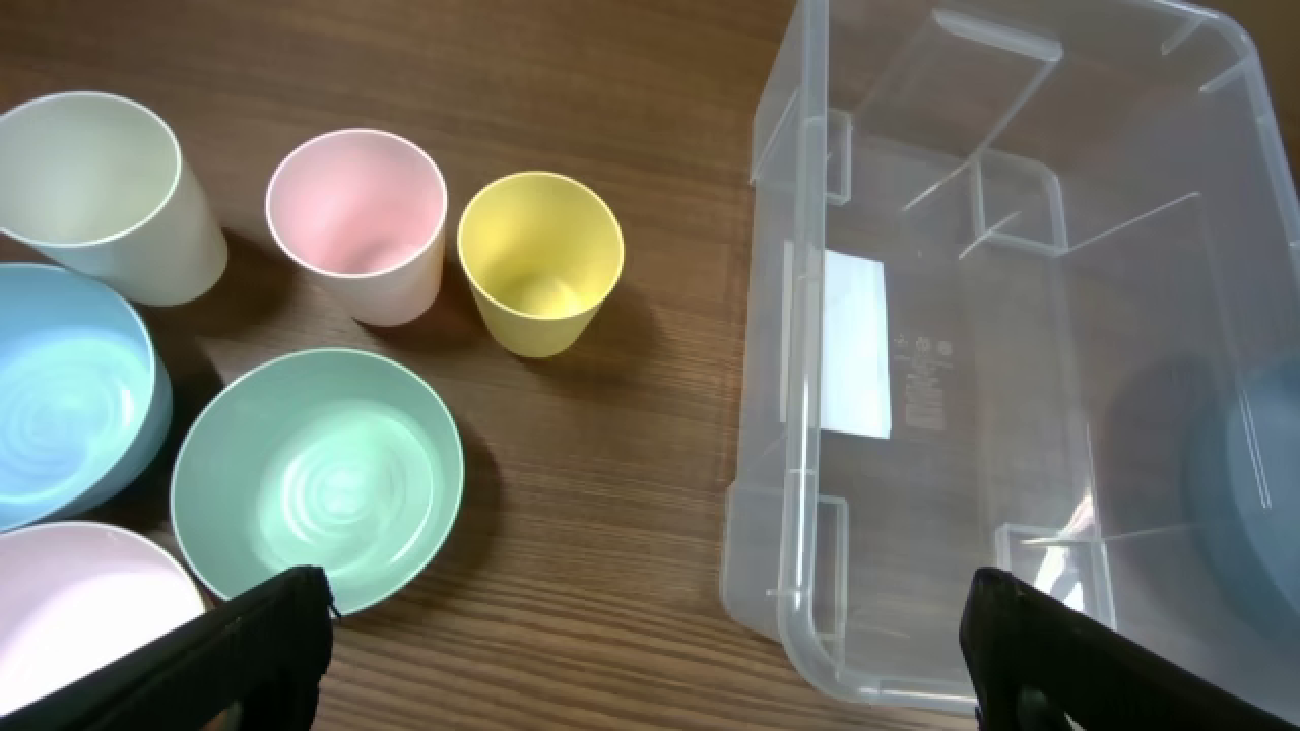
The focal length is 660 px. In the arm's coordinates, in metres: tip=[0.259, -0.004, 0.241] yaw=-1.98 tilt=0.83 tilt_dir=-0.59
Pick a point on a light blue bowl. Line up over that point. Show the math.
Light blue bowl: pixel (84, 376)
Going straight down, the gripper lands at: (548, 608)
Gap right in the image ≈ -0.231 m
Gap up in the image ≈ 0.104 m
Image right, in the arm's axes = (cos(yaw), sin(yaw)) = (cos(-1.98), sin(-1.98)) = (-0.398, -0.917)
Image up, in the arm's axes = (-sin(yaw), cos(yaw)) = (0.917, -0.398)
Move = gap right × image right + gap up × image up = -0.231 × (-0.398, -0.917) + 0.104 × (0.917, -0.398) = (0.187, 0.170) m
Goal = tip + move = (0.259, -0.004) + (0.187, 0.170) = (0.446, 0.166) m
Length of the move = √(0.187² + 0.170²) = 0.253 m
Lined up to begin with (within 0.02 m)? 0.253 ≥ 0.02, so no
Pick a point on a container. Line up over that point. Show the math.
Container: pixel (1022, 352)
Going straight down, the gripper lands at: (548, 608)
Gap right in the image ≈ 0.303 m
Gap up in the image ≈ 0.161 m
Image right, in the arm's axes = (cos(yaw), sin(yaw)) = (cos(-1.98), sin(-1.98)) = (-0.398, -0.917)
Image up, in the arm's axes = (-sin(yaw), cos(yaw)) = (0.917, -0.398)
Move = gap right × image right + gap up × image up = 0.303 × (-0.398, -0.917) + 0.161 × (0.917, -0.398) = (0.027, -0.342) m
Goal = tip + move = (0.259, -0.004) + (0.027, -0.342) = (0.286, -0.346) m
Length of the move = √(0.027² + (-0.342)²) = 0.343 m
Lined up to begin with (within 0.02 m)? 0.343 ≥ 0.02, so no
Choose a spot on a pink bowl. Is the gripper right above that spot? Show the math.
Pink bowl: pixel (96, 589)
Going straight down, the gripper lands at: (548, 608)
Gap right in the image ≈ -0.199 m
Gap up in the image ≈ 0.005 m
Image right, in the arm's axes = (cos(yaw), sin(yaw)) = (cos(-1.98), sin(-1.98)) = (-0.398, -0.917)
Image up, in the arm's axes = (-sin(yaw), cos(yaw)) = (0.917, -0.398)
Move = gap right × image right + gap up × image up = -0.199 × (-0.398, -0.917) + 0.005 × (0.917, -0.398) = (0.084, 0.180) m
Goal = tip + move = (0.259, -0.004) + (0.084, 0.180) = (0.343, 0.176) m
Length of the move = √(0.084² + 0.180²) = 0.199 m
Lined up (within 0.02 m)? 0.199 ≥ 0.02, so no
